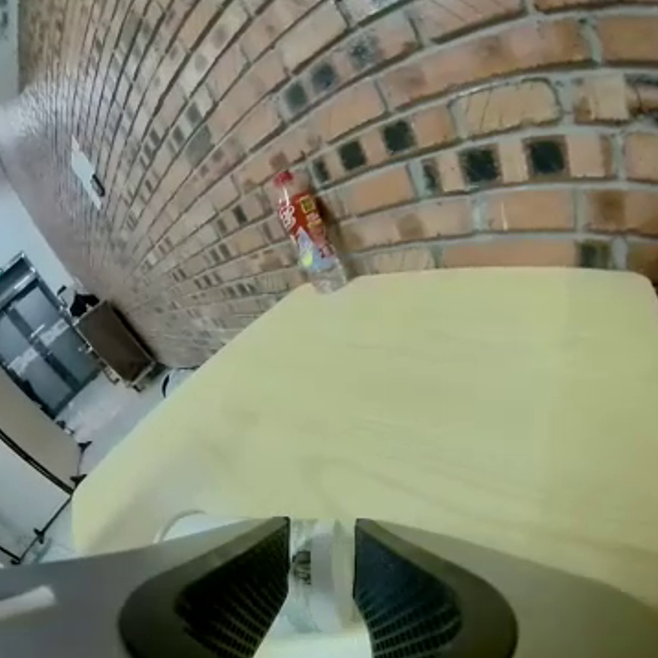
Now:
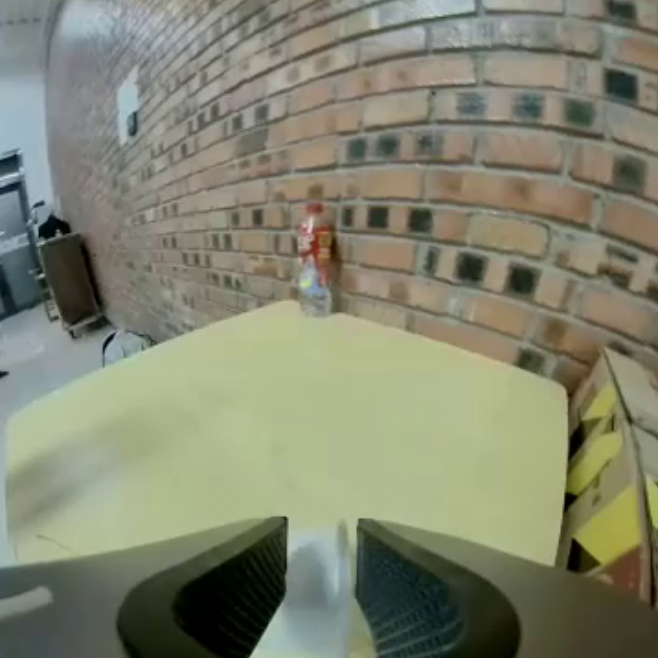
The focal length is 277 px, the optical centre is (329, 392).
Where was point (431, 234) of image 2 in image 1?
[417, 146]
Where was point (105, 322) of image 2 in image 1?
[161, 367]
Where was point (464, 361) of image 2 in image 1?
[514, 280]
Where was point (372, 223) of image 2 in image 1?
[349, 165]
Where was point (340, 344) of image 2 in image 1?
[364, 311]
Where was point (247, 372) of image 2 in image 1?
[270, 379]
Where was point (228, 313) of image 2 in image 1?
[252, 320]
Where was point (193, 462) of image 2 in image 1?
[229, 500]
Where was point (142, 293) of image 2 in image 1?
[179, 330]
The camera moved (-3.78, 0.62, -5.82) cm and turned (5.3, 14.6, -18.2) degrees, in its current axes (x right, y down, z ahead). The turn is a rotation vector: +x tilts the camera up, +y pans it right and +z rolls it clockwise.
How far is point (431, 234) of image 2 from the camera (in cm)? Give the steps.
Match in image 1: (417, 146)
Lens distortion: too large to triangulate
Depth ≈ 38.0 cm
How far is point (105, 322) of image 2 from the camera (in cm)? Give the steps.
Match in image 1: (161, 367)
Lens distortion: too large to triangulate
Depth ≈ 245.1 cm
